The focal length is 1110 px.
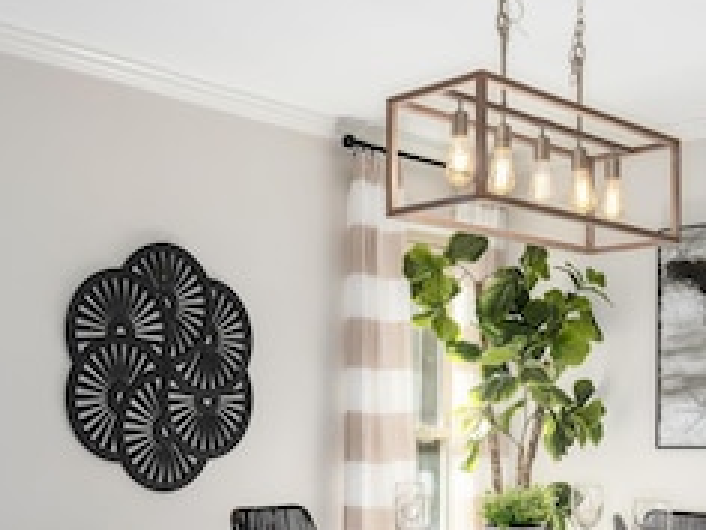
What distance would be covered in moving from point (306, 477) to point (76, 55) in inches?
75.8

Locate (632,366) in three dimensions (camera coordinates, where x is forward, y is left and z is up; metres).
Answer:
(5.22, -1.28, -0.48)

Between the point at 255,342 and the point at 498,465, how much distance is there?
1390 millimetres

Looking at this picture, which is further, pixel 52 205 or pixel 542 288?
pixel 542 288

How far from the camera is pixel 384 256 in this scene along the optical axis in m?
4.94

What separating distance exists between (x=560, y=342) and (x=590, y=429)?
0.47 m

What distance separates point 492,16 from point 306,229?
1.34 meters

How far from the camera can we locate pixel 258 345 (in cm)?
452

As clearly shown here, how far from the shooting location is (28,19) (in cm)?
375

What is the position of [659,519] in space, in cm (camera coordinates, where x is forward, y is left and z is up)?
(320, -88, -74)

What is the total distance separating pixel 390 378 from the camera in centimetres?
487

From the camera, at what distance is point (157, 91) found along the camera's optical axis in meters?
4.27

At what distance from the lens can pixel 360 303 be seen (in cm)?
483

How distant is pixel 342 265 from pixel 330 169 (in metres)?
0.42

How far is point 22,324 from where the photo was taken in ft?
12.2

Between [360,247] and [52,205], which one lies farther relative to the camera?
[360,247]

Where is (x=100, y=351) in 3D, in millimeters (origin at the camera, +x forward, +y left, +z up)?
(3912, 904, -311)

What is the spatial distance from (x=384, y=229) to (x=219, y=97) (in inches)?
37.8

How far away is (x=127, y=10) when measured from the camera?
146 inches

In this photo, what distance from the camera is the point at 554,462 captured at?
17.5 feet
